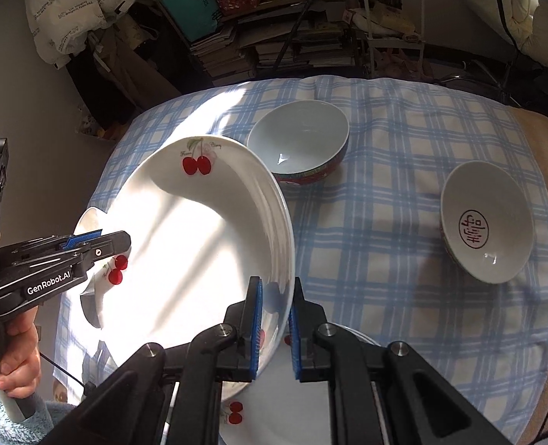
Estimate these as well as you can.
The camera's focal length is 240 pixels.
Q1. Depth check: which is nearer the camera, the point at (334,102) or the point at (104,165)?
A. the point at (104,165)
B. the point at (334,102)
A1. B

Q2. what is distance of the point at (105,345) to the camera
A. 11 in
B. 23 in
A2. A

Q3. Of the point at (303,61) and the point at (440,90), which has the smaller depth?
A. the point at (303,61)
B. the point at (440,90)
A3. B

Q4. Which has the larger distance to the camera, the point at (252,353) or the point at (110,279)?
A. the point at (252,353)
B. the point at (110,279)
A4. B

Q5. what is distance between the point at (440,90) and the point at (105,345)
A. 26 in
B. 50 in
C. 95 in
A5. A

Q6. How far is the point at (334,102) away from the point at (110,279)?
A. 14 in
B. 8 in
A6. A

